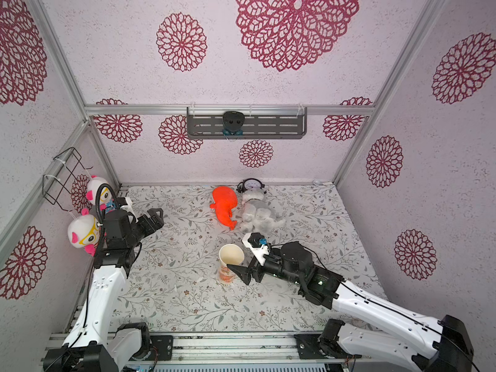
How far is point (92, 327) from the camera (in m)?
0.425
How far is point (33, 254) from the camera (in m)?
0.707
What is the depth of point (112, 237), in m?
0.593
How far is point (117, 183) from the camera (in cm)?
124.1
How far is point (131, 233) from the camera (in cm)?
66.5
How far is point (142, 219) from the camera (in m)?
0.702
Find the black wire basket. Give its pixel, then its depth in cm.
(58, 184), 76.9 cm
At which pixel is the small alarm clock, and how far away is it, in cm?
(247, 183), 121.6 cm
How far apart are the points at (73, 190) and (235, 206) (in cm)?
68.9
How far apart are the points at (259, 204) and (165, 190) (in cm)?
50.6
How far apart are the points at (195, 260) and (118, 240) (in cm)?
42.2
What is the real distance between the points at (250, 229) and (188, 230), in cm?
28.3
